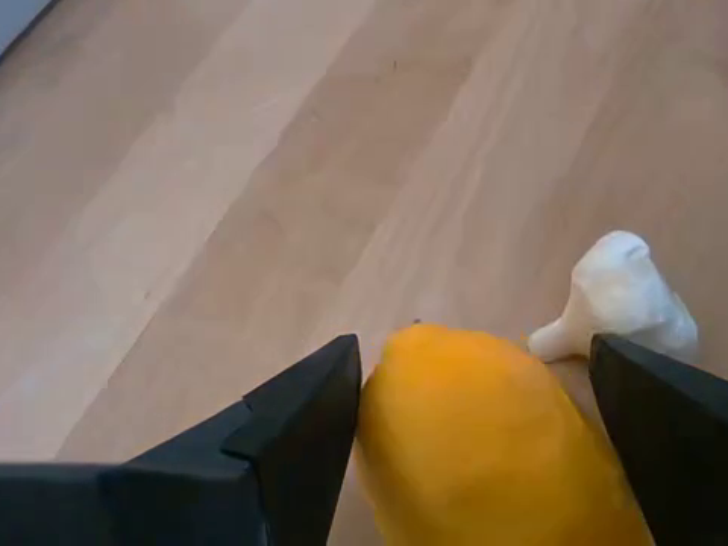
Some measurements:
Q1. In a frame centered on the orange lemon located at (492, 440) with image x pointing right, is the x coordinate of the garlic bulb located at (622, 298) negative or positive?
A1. Positive

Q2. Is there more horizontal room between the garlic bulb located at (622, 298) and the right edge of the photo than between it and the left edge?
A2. No

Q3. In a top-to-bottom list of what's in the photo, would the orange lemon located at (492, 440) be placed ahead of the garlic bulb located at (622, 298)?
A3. No

